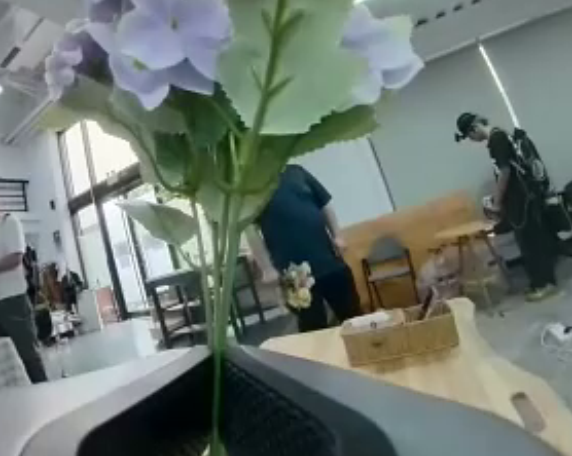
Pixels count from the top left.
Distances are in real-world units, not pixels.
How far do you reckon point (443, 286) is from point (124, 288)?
Roughly 5.31 meters

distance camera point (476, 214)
Roughly 3.23 meters

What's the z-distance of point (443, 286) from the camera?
Roughly 3.17 meters

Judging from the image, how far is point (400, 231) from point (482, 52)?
Roughly 2.39 meters

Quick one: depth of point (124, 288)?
Roughly 5.51 meters

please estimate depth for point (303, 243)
Roughly 1.85 meters

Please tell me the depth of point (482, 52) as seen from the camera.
Roughly 3.23 meters

